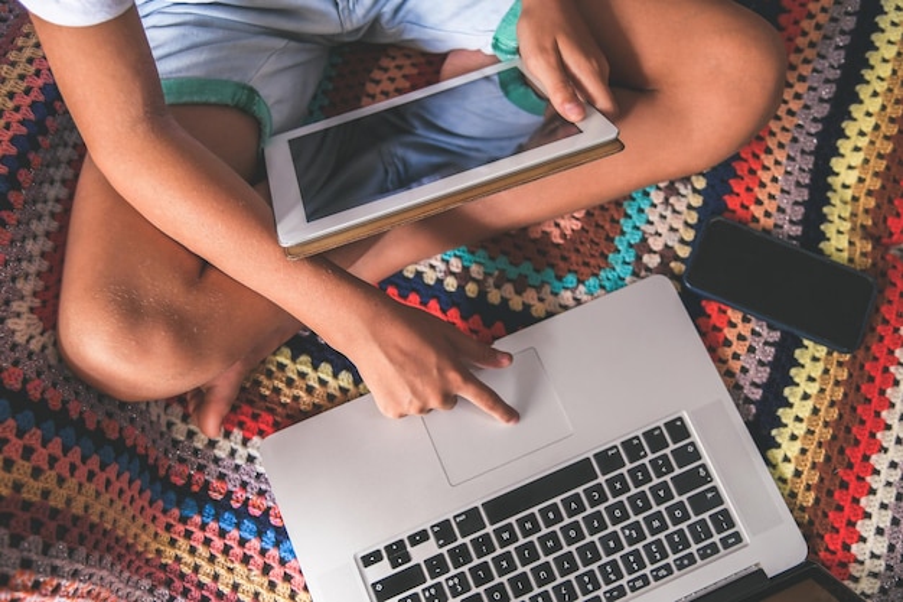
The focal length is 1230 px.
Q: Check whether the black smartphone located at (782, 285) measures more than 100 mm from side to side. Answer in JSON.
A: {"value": false}
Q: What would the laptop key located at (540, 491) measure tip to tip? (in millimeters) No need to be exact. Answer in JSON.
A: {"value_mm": 88}
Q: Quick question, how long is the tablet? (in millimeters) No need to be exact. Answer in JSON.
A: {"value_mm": 243}
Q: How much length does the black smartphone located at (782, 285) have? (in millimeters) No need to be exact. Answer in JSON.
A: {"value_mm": 151}
